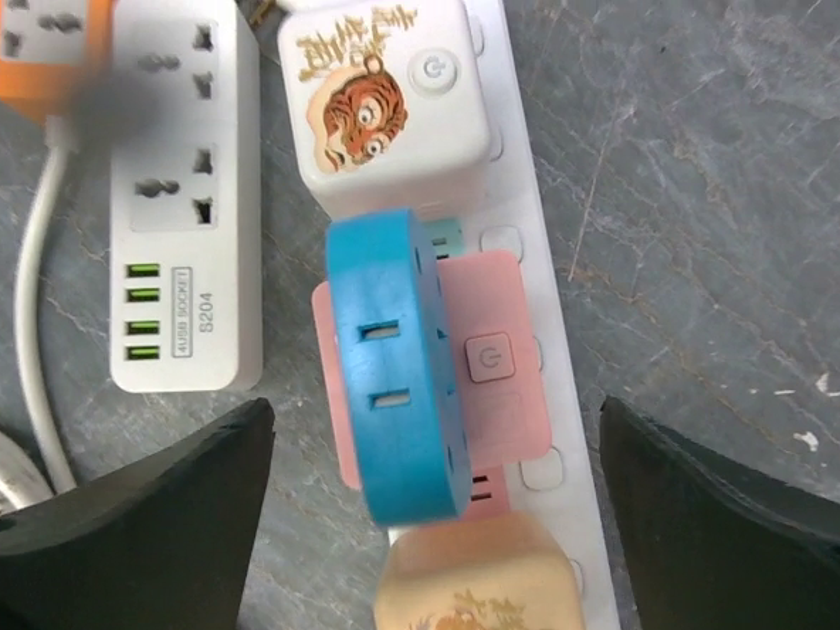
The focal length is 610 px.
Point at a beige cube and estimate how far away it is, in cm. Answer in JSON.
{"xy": [481, 610], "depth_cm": 16.4}
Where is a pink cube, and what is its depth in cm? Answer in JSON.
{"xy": [503, 371], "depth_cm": 16.8}
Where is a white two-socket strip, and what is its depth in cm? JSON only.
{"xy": [183, 197], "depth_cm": 23.2}
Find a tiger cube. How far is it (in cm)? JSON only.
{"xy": [382, 84], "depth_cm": 17.5}
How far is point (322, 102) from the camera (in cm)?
17.5
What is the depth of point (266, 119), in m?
0.27
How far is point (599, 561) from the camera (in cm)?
22.4
